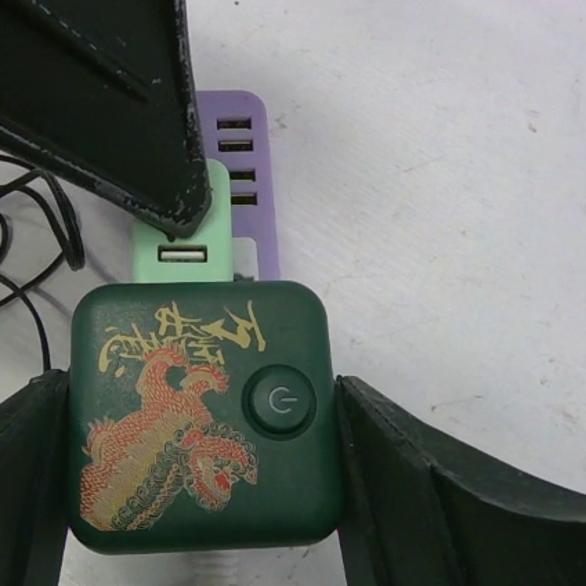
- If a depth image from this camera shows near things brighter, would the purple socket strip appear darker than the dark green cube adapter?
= yes
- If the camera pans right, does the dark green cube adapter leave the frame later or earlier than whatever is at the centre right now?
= earlier
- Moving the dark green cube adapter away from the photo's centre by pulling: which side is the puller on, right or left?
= left
